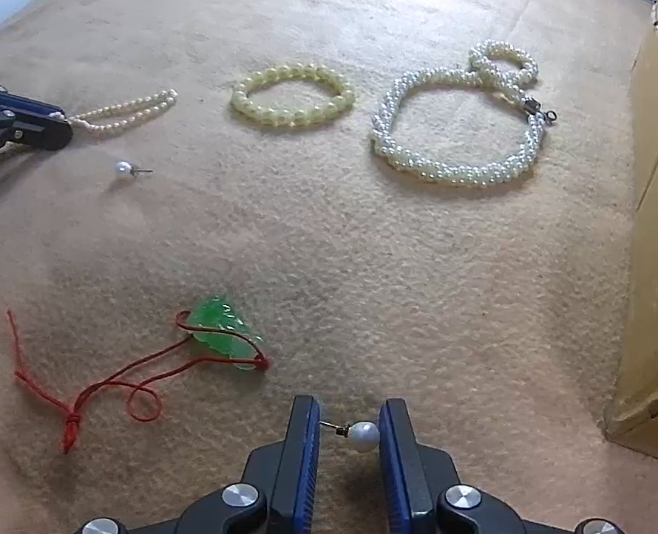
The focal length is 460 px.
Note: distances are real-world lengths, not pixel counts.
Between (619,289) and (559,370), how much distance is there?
0.152ft

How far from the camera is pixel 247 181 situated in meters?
0.187

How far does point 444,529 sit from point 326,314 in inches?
3.49

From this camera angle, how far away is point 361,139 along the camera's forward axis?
0.201 m

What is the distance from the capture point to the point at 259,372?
5.45 inches

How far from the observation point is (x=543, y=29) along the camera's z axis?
28.0cm

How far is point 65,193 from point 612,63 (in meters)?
0.352

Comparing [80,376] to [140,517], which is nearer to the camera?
[140,517]

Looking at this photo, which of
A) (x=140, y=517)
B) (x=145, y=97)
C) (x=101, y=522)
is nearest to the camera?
(x=101, y=522)

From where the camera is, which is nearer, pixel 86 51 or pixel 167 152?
pixel 167 152

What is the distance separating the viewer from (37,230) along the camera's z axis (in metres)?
0.182

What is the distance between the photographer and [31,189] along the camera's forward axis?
200 millimetres

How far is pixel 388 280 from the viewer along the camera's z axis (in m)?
0.155

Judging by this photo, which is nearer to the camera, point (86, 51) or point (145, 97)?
point (145, 97)

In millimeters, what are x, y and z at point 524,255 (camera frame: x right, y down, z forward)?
(72, -5, 159)

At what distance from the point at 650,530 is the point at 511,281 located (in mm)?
100

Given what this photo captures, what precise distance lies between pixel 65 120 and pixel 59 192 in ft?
0.191

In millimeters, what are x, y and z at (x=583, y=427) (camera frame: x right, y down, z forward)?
(80, 50, 121)

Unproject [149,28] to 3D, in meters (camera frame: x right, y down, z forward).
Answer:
(-0.139, -0.186, 0.300)

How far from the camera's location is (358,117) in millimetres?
212

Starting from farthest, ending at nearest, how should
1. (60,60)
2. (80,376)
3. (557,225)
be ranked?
1. (60,60)
2. (557,225)
3. (80,376)

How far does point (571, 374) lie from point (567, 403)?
1.1 centimetres

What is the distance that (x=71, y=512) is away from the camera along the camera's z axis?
112mm
